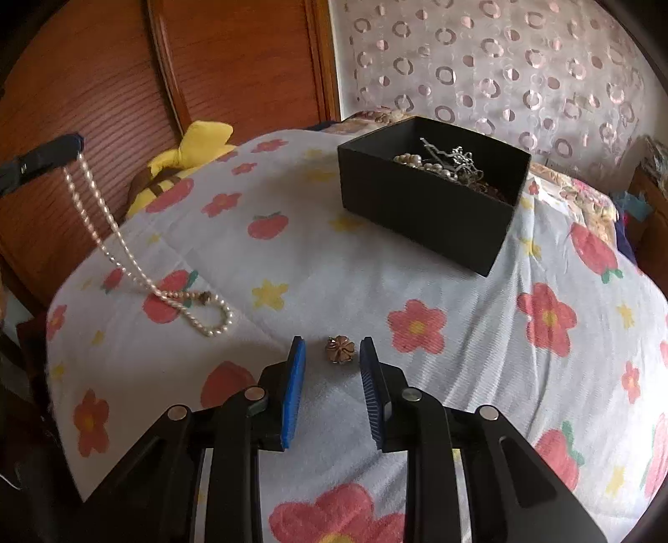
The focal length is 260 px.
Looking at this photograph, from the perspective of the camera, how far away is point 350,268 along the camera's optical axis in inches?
6.59

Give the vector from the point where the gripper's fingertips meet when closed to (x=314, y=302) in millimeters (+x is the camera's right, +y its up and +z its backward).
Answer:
(-12, 24, -24)

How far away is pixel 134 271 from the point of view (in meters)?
0.191

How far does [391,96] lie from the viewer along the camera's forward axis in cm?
159.5

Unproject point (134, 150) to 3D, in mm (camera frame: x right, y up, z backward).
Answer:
(-590, 389, -517)

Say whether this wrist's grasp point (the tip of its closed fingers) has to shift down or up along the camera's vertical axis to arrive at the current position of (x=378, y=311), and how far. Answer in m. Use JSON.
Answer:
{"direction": "up", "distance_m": 0.019}

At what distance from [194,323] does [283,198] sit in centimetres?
14.0

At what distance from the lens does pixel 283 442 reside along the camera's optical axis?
0.066 metres

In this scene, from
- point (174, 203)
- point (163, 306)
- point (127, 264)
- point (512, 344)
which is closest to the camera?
point (512, 344)

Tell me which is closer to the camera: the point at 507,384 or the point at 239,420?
the point at 239,420

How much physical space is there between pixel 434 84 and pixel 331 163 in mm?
1825

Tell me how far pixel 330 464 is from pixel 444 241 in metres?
0.144

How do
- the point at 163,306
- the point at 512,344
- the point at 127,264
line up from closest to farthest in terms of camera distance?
the point at 512,344 → the point at 163,306 → the point at 127,264

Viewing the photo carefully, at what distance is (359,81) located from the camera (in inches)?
63.81

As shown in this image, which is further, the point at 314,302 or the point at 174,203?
the point at 174,203

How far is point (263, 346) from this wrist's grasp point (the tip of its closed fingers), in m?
0.041

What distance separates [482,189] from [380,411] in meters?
0.204

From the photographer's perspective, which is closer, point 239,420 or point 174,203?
point 239,420

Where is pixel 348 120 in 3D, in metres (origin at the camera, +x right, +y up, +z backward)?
(0.074, 0.770, -1.058)

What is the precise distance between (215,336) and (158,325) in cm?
5.4

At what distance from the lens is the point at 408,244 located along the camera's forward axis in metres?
0.177

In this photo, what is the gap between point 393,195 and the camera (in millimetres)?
161

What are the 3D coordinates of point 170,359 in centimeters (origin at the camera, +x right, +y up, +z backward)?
(-10.2, -4.9, -13.4)

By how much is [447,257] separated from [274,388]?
0.136 meters

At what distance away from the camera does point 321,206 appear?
21.5 cm

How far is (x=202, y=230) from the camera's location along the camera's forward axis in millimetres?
215

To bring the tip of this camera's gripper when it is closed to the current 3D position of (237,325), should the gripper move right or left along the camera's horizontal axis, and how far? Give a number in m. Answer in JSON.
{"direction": "left", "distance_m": 0.059}
